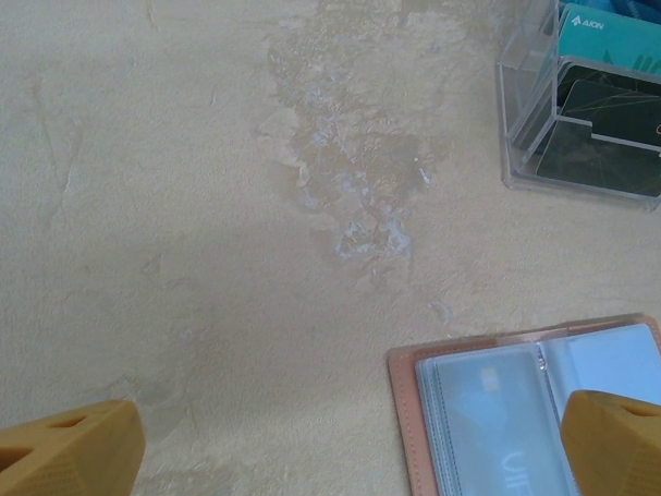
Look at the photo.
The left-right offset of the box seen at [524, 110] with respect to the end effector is 4 inches to the right.
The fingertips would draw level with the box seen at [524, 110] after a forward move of 8 inches.
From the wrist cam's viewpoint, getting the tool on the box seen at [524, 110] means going up.
